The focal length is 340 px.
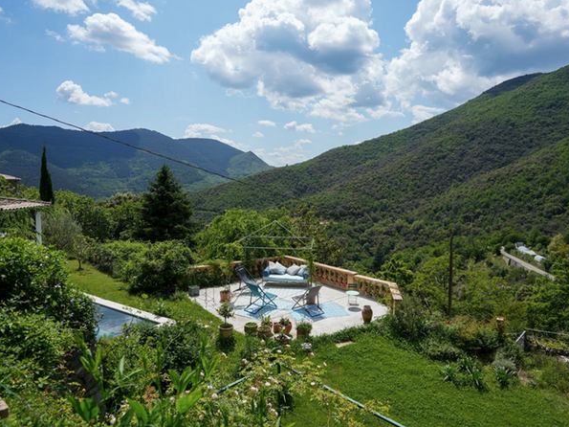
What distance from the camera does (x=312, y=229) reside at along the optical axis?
1516cm

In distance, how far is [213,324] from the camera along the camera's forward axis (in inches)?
282

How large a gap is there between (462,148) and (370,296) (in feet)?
171

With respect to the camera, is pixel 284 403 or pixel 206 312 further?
pixel 206 312

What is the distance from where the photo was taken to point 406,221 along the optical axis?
135 ft

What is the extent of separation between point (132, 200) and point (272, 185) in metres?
28.3

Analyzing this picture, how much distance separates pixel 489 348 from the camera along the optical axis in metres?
6.58

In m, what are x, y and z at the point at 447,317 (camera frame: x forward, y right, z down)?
(7.93, 3.84, 2.43)

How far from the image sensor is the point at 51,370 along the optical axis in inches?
125

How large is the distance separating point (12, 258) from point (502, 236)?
4286cm

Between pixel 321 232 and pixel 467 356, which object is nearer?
pixel 467 356

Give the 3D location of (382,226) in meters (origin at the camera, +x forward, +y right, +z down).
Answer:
(40.83, 11.95, 1.51)

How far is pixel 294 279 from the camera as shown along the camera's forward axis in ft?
29.8

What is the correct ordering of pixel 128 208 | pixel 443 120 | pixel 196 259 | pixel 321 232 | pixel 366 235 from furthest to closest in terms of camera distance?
pixel 443 120 > pixel 366 235 > pixel 128 208 > pixel 321 232 > pixel 196 259

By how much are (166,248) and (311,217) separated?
763cm

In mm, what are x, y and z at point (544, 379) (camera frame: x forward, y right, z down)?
(5853, 4539, 2881)

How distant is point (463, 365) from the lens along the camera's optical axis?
5823mm

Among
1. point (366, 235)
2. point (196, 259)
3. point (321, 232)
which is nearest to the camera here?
point (196, 259)

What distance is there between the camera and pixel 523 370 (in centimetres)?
629

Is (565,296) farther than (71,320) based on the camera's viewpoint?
Yes

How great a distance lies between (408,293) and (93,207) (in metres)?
17.3

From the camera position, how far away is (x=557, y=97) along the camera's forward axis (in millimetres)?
53249

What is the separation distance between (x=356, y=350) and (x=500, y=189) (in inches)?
1718
